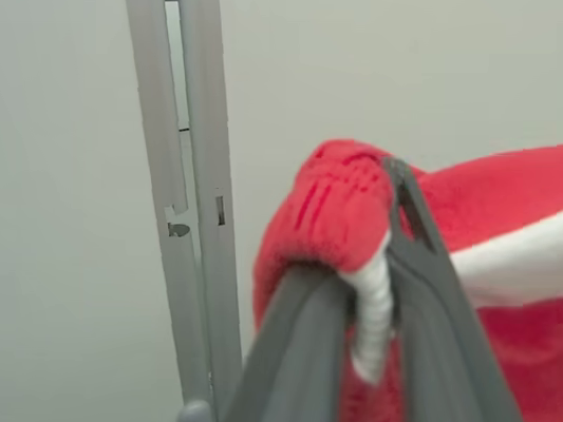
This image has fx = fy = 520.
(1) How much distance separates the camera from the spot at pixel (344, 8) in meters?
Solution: 0.514
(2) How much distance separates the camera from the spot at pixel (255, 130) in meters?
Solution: 0.537
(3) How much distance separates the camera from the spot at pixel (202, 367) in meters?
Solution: 0.642
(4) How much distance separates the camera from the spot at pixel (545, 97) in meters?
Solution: 0.680
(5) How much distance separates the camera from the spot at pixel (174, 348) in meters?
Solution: 0.615
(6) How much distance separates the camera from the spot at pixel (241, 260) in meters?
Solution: 0.596
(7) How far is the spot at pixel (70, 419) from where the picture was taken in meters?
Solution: 0.599
